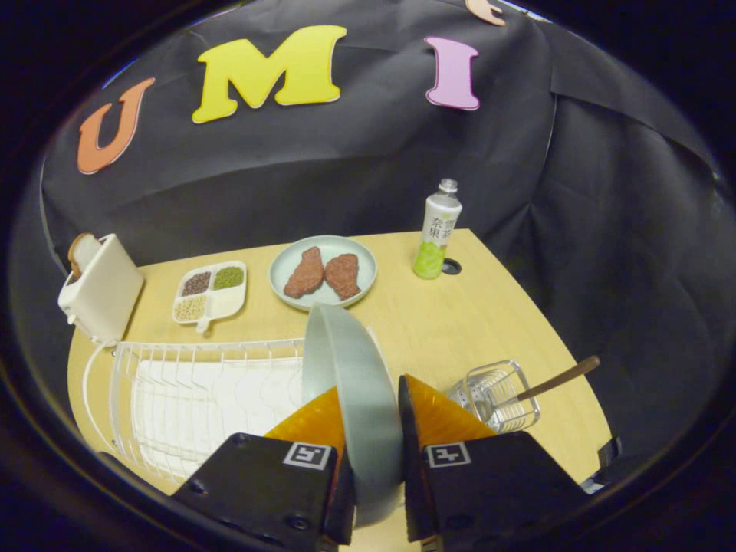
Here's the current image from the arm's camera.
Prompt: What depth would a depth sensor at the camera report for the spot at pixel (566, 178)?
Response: approx. 568 mm

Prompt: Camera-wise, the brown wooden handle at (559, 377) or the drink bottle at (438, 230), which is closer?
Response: the brown wooden handle

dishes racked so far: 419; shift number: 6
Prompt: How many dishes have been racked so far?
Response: So far, 419 dishes have been racked.

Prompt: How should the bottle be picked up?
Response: Grip its body gently and keep it upright.

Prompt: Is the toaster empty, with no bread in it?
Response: No, a slice of bread is sticking out of the toaster.

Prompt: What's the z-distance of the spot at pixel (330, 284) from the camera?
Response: approx. 457 mm

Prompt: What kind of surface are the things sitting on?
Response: They are on a light wood-coloured table in front of a black cloth backdrop.

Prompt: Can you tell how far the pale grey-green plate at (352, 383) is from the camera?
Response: approx. 95 mm

